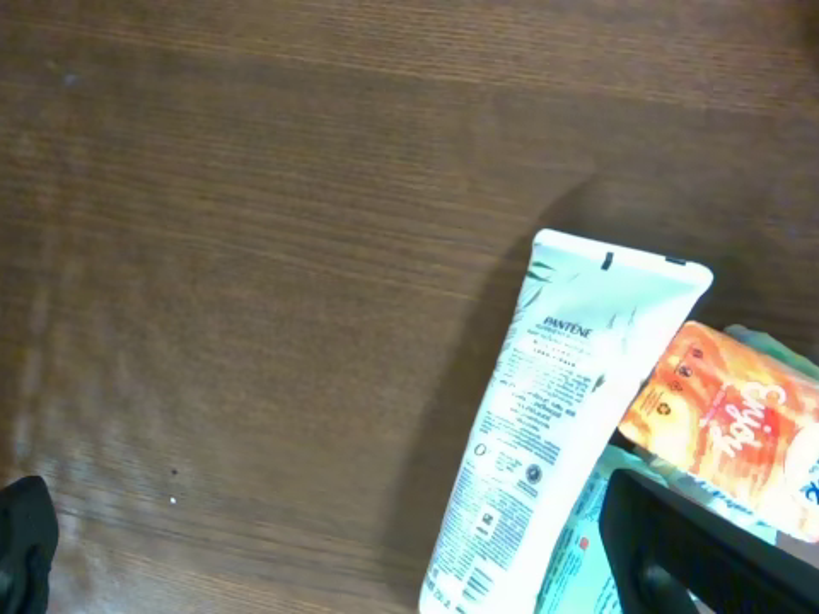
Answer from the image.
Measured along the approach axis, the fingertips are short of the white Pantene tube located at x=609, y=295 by 0.138 metres.
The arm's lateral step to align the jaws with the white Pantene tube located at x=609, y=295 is 0.116 metres right.
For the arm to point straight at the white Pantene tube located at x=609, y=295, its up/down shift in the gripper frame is 0.024 metres down.
